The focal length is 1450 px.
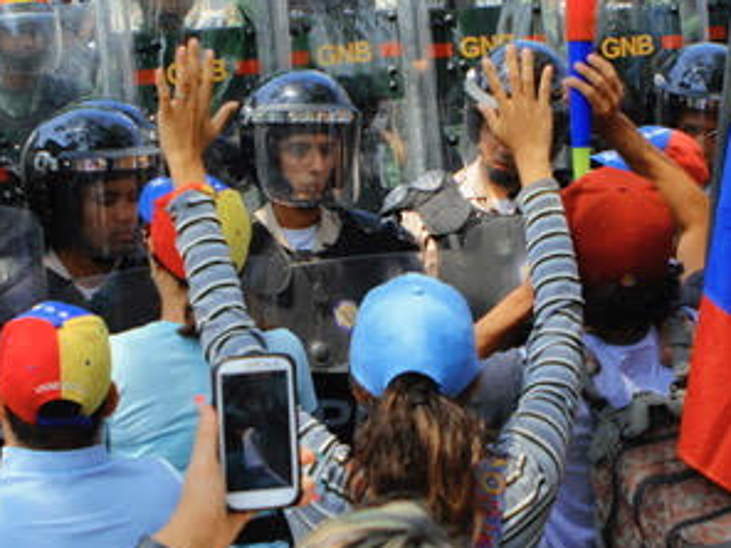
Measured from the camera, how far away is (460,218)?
439 centimetres

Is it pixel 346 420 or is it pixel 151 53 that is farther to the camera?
pixel 151 53

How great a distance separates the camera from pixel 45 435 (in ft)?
8.31

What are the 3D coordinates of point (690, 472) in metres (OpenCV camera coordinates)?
(0.60, 0.37, 2.67)

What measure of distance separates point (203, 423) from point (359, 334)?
619mm

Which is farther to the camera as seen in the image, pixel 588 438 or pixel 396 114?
pixel 396 114

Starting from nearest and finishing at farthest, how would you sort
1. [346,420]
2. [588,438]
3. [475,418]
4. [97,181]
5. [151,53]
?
[475,418] < [588,438] < [346,420] < [97,181] < [151,53]

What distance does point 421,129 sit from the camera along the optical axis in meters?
7.61

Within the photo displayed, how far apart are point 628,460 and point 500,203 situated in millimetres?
2233

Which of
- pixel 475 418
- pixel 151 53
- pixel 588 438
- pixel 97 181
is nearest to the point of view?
pixel 475 418

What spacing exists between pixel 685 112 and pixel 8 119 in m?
3.47

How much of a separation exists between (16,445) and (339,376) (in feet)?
4.29

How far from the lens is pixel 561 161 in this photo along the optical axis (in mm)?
6246

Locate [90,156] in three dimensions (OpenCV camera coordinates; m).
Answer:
(-0.87, -0.37, 4.62)

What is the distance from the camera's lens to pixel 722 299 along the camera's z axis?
8.88ft

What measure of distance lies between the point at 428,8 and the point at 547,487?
5.49 meters

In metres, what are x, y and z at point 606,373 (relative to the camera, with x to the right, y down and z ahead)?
(0.50, 0.21, 2.97)

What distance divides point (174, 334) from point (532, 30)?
17.1 feet

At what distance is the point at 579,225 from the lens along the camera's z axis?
117 inches

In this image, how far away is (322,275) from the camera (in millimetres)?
3836

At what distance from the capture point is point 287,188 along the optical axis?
446cm

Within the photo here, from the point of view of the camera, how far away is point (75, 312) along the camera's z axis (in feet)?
8.76

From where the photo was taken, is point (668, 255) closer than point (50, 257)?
Yes
